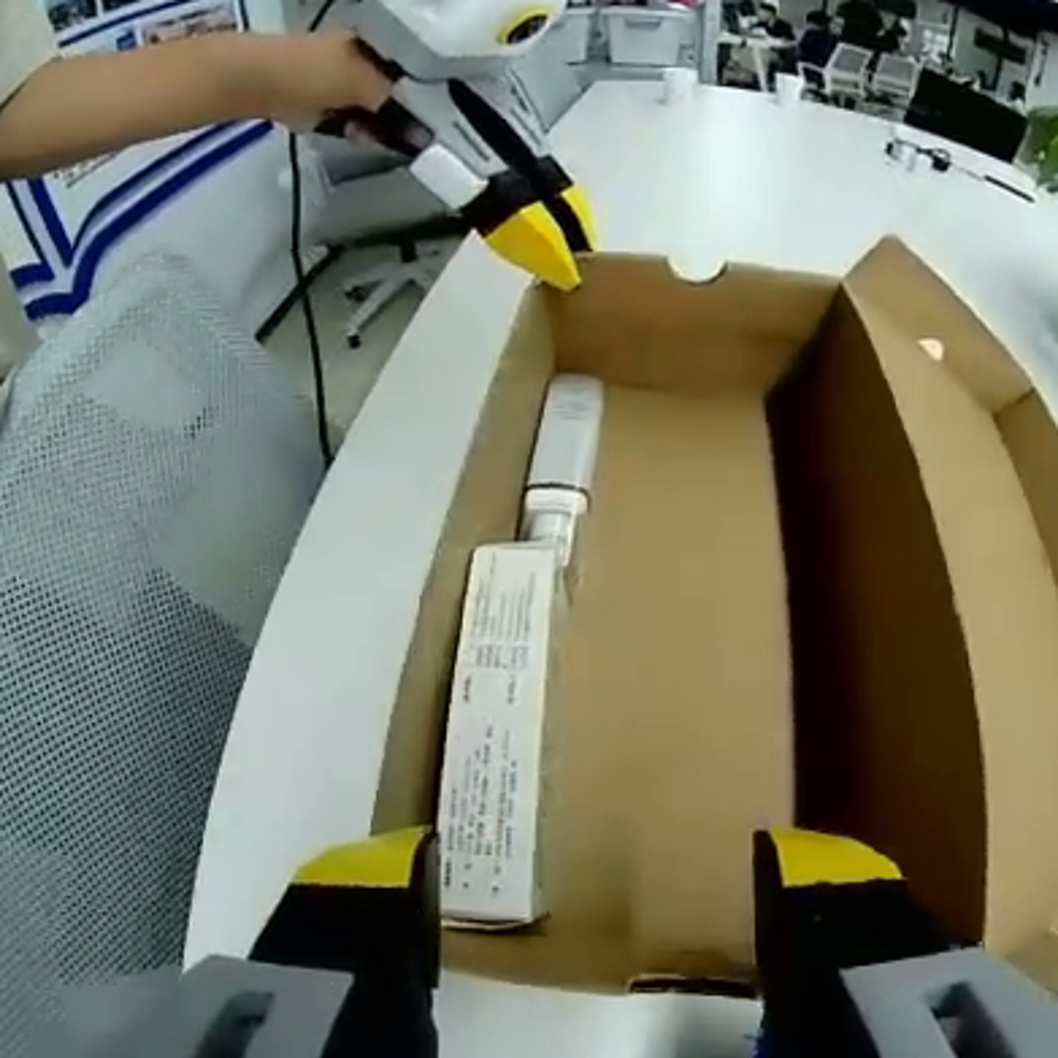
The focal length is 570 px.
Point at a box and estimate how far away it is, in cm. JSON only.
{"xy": [493, 742], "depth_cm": 15.4}
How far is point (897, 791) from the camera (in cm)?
15.4
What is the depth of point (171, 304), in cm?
20.1
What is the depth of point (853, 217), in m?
0.495
